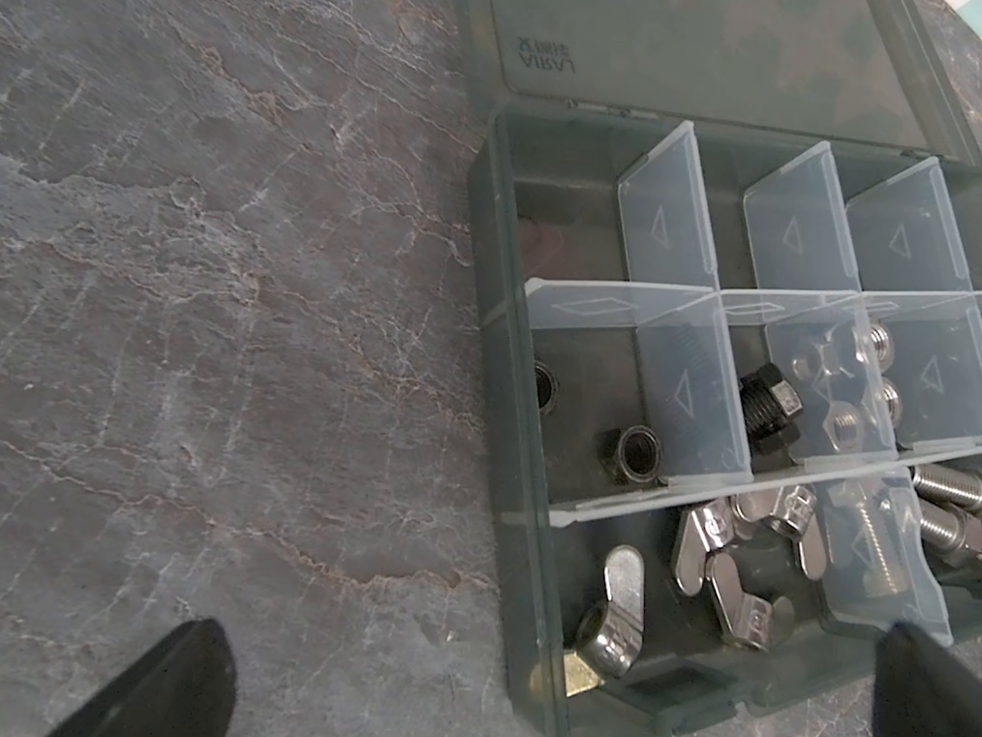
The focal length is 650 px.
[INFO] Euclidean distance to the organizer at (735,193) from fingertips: 10.4 inches
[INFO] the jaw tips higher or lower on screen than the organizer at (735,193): lower
